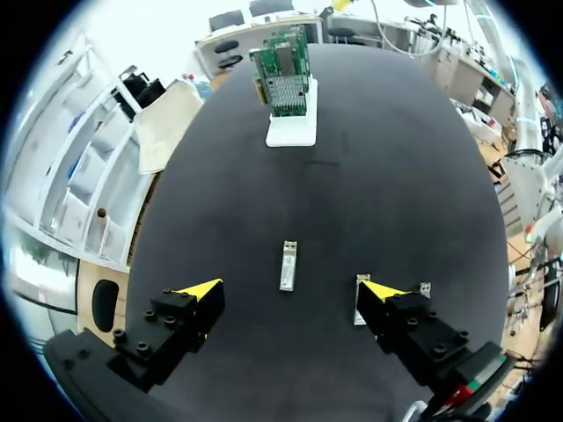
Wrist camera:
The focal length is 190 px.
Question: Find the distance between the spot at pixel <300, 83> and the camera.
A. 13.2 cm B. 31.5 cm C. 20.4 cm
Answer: C

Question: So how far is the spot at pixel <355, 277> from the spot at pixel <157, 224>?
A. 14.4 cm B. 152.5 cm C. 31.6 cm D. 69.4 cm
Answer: C

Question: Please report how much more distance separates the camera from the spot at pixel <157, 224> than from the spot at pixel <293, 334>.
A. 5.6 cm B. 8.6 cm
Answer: B

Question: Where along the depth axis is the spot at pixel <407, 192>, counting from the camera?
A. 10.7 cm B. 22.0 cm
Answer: B

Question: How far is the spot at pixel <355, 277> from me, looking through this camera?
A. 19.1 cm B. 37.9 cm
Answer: A

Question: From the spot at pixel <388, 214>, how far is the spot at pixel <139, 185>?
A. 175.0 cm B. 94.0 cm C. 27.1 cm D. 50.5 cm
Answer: A

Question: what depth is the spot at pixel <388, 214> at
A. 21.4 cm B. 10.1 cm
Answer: A

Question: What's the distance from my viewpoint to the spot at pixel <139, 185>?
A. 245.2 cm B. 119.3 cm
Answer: B

